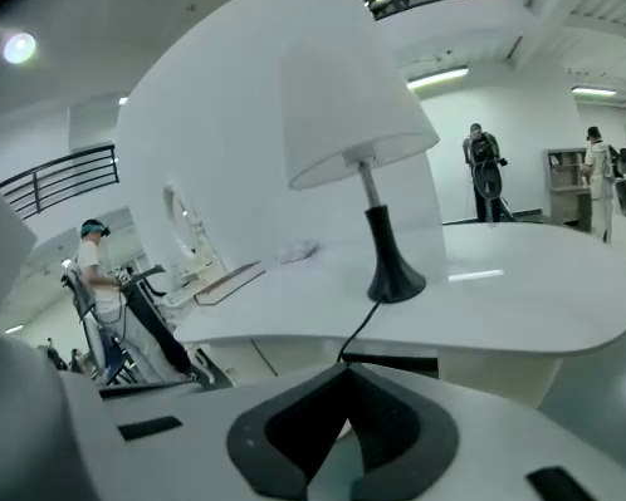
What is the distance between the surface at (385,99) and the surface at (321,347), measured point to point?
approx 12.3 inches
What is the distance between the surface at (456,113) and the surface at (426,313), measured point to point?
approx 128.9 inches
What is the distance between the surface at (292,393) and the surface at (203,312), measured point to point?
approx 27.0 inches
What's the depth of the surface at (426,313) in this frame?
Somewhere near 7.7 inches.
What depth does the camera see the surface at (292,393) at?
Roughly 2.7 inches from the viewpoint.
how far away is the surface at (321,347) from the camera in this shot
About 9.9 inches from the camera.
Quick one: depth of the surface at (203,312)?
Close to 24.4 inches.
